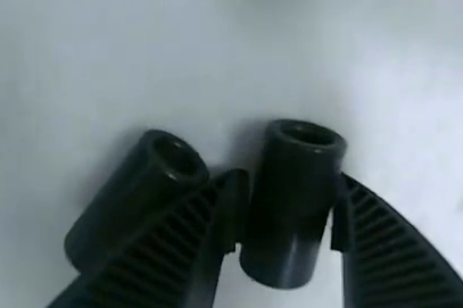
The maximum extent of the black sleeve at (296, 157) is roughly 3.7 cm.
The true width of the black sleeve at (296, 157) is 1.7 cm.
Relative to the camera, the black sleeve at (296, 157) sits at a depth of 10.4 cm.
